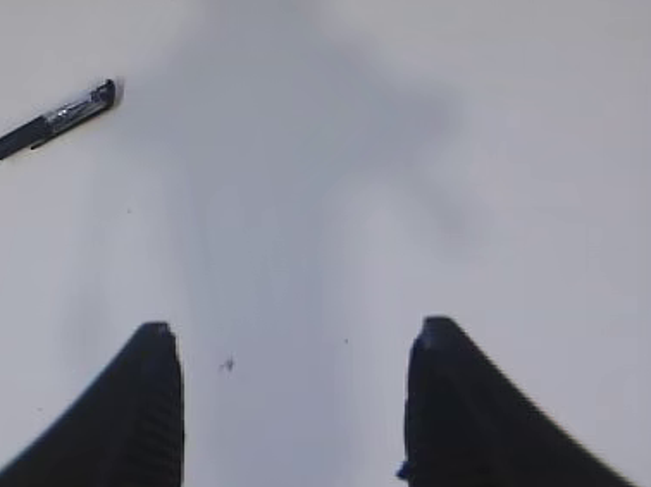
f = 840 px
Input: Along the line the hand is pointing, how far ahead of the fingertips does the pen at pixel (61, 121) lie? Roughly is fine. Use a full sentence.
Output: In the gripper's forward direction, the gap from the tips to the pen at pixel (61, 121) measures 294mm.
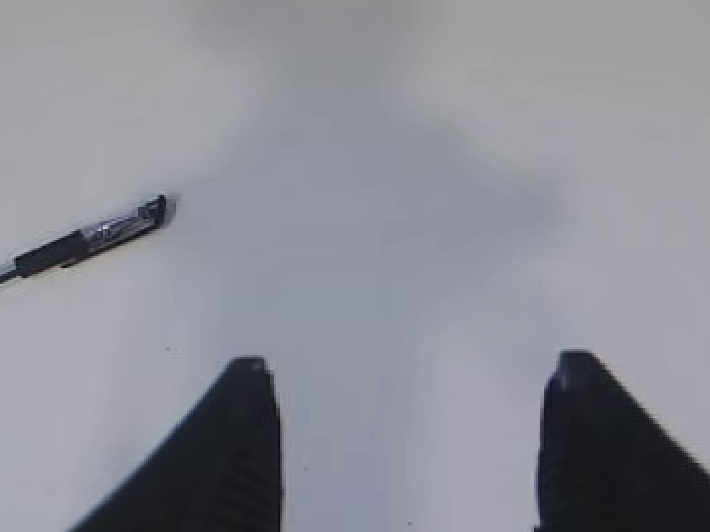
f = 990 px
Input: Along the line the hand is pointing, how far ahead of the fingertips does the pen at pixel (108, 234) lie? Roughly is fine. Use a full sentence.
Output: In the gripper's forward direction, the gap from the tips to the pen at pixel (108, 234) measures 284mm.
